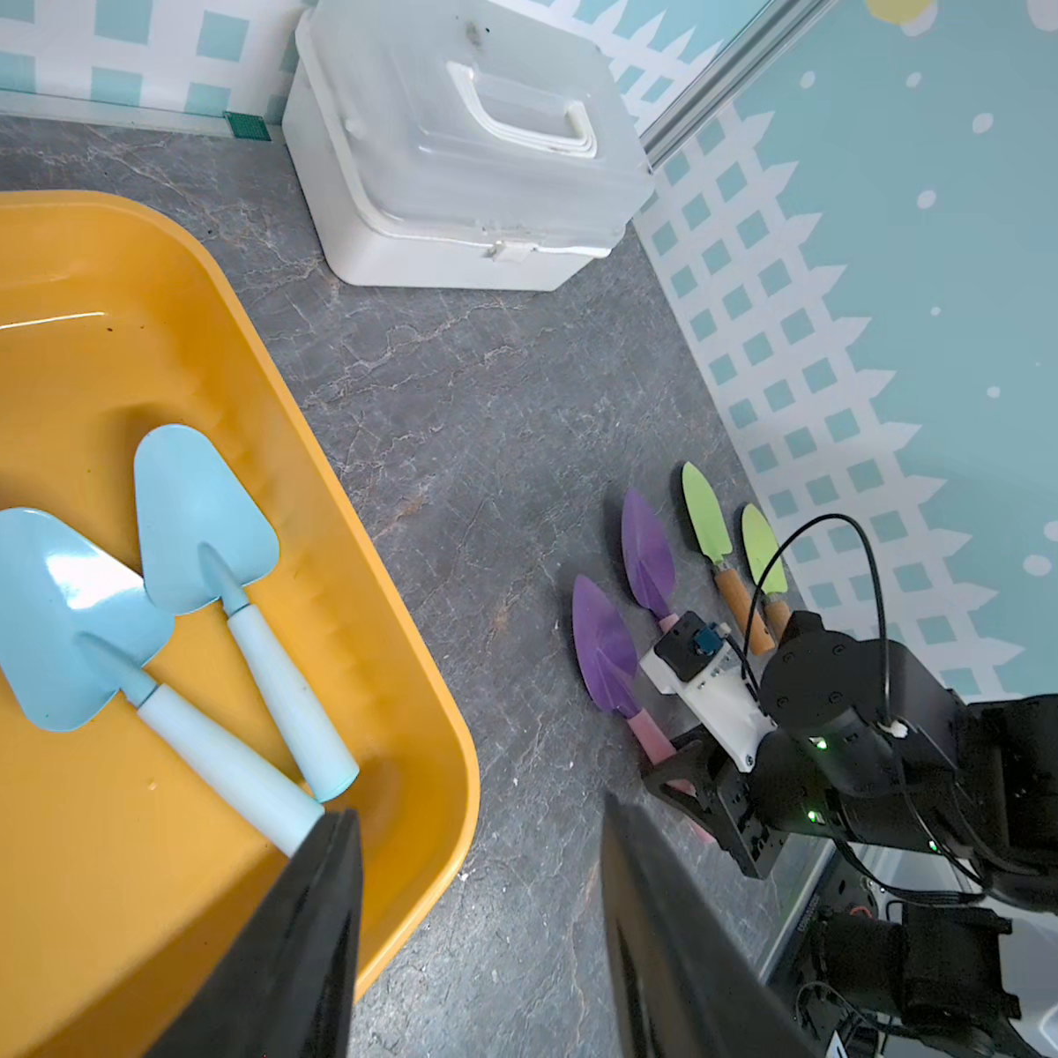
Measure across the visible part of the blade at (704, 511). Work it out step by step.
Physical size ≈ 10.2 cm
Edges: (688, 464), (721, 561)
Size in the image = √((721 − 688)² + (561 − 464)²) = 102 px
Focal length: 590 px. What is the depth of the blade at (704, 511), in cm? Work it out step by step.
Depth = focal length × physical size ÷ size in the image = 590 × 10.2 ÷ 102 = 59.0 cm
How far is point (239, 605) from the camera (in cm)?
31.5
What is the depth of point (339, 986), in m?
0.085
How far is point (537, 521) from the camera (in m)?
0.486
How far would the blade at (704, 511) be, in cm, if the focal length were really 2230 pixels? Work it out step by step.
Depth = focal length × physical size ÷ size in the image = 2230 × 10.2 ÷ 102 = 223.0 cm
